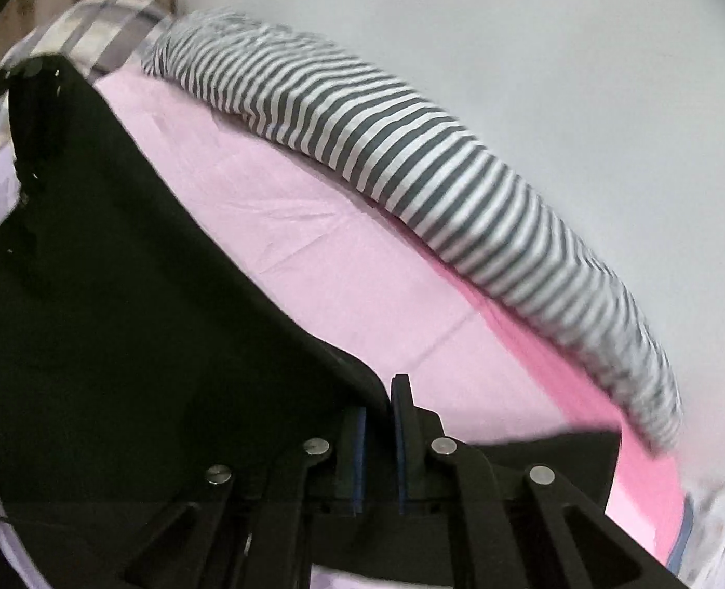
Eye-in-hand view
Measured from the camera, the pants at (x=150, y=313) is 15.3 centimeters away.
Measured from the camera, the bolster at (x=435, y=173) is 24.7 centimeters away.
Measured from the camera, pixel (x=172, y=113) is 31.1 centimeters away.
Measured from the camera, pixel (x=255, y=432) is 14.2 centimeters away.
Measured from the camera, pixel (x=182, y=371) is 14.7 centimeters away.
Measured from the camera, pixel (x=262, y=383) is 14.9 centimeters away.
